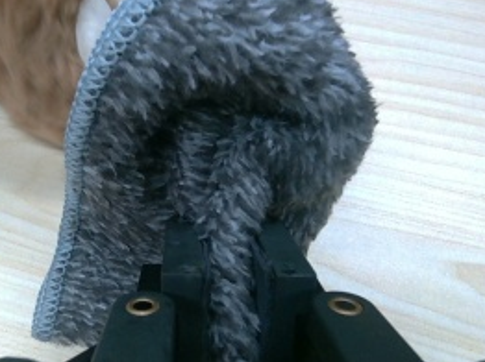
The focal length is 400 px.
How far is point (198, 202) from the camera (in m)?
0.088
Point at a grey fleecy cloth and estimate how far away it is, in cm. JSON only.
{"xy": [221, 128], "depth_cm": 8.3}
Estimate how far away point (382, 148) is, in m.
0.184
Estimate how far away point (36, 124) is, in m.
0.181
